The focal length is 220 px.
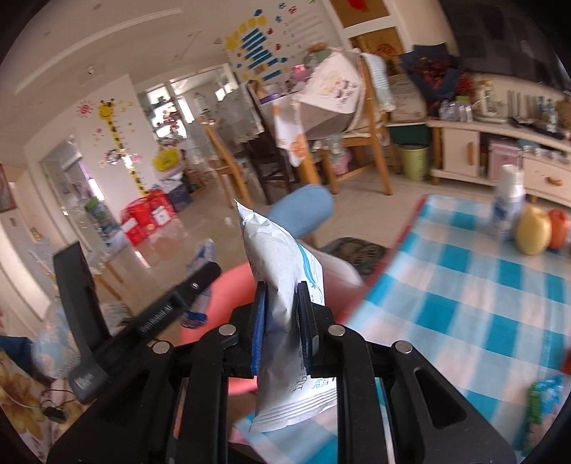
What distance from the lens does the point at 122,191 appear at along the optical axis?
246.0 centimetres

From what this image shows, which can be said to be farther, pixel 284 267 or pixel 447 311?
pixel 447 311

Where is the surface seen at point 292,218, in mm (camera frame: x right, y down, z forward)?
(29, -41, 621)

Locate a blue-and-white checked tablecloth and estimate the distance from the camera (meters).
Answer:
(446, 286), 0.249 meters

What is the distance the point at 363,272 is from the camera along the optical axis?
581mm

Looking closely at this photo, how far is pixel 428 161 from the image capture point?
1.19 metres

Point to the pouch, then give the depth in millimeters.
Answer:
(203,253), 214 millimeters

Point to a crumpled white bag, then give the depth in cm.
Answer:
[281,264], 12.1 cm

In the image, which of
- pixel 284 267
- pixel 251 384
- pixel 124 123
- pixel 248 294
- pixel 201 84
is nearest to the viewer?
pixel 284 267

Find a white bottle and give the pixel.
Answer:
[507,210]

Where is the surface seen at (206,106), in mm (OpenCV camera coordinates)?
(-1635, -2745, 3977)

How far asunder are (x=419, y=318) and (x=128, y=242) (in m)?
3.51

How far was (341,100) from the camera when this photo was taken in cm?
98.6

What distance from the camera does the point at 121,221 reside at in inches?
95.36

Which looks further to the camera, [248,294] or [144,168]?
[144,168]

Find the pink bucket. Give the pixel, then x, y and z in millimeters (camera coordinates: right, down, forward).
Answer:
(233, 288), at (-89, 102, 385)

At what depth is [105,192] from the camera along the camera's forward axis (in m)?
2.28

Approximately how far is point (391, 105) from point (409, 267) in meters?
1.25

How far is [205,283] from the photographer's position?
181 mm

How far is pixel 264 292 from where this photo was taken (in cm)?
10.8

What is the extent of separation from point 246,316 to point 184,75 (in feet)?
15.61

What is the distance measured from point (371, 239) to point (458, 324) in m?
0.92
